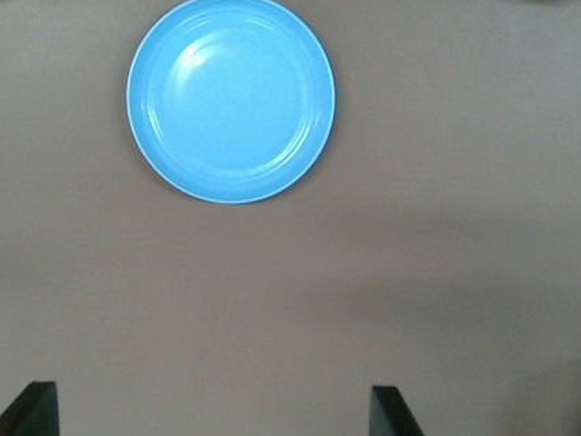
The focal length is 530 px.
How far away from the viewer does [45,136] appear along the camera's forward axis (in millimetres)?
515

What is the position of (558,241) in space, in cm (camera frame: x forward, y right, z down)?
(57.8, 28.2, 2.5)

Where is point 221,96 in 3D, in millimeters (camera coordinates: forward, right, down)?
(512, -68, -119)

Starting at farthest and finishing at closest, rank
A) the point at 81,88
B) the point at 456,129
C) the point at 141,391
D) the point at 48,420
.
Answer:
1. the point at 141,391
2. the point at 456,129
3. the point at 81,88
4. the point at 48,420

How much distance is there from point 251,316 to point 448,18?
361mm

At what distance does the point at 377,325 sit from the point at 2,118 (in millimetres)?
446

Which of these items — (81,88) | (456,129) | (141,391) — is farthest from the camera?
(141,391)

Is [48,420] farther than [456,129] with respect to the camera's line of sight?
No

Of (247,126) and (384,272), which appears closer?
(247,126)

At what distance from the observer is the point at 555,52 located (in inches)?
20.96

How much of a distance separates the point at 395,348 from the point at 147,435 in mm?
297

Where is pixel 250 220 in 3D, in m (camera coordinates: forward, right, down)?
(0.549, -0.043, 0.002)

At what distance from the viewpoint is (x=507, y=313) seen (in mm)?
594

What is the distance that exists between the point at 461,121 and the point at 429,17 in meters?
0.107

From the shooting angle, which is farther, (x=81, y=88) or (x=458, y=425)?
(x=458, y=425)

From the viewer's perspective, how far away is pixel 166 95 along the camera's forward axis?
506 millimetres

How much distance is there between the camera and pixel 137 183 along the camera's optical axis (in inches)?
20.95

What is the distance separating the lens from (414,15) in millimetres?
514

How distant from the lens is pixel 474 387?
61.3cm

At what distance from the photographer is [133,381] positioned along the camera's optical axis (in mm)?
583

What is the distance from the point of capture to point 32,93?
19.85 inches

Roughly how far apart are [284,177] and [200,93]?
11.6 cm

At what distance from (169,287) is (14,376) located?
206 millimetres
